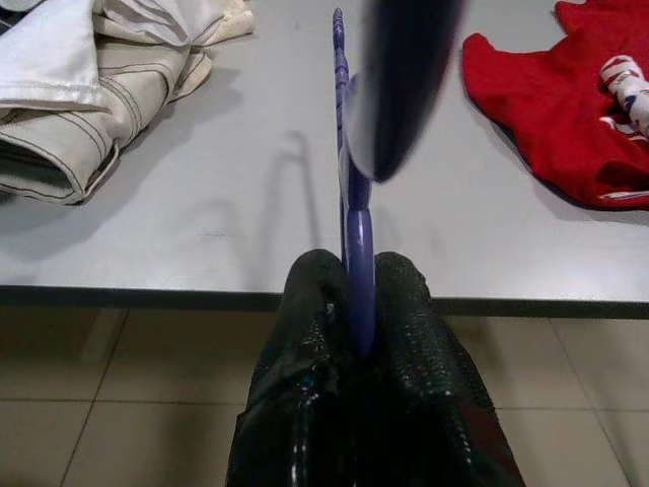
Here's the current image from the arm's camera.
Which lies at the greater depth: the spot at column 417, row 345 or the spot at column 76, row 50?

the spot at column 76, row 50

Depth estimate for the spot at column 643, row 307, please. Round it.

22 centimeters

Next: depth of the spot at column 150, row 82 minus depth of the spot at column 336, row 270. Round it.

21 centimeters

